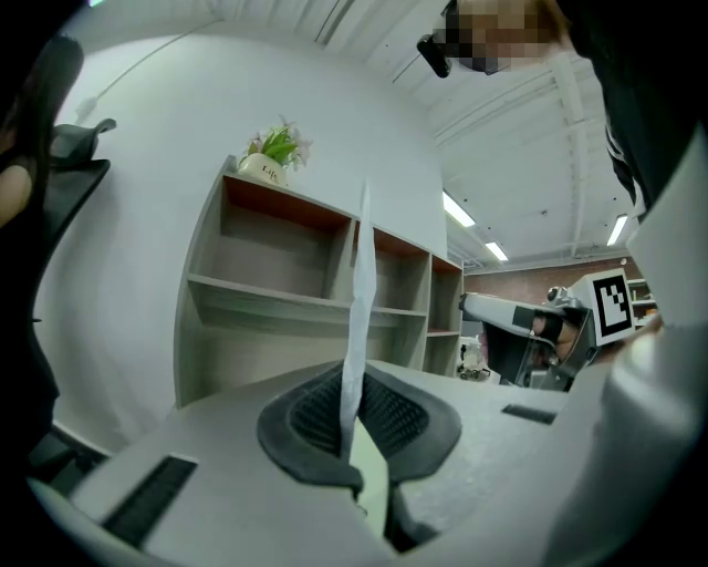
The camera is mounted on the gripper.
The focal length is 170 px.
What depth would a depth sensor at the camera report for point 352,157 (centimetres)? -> ~56.4 cm
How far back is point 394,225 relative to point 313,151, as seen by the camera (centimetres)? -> ~16.0 cm
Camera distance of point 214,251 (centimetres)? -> ~32.6 cm
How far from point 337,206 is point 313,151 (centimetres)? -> ~22.5 cm
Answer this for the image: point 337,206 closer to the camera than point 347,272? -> no
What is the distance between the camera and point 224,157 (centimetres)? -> ~33.7 cm
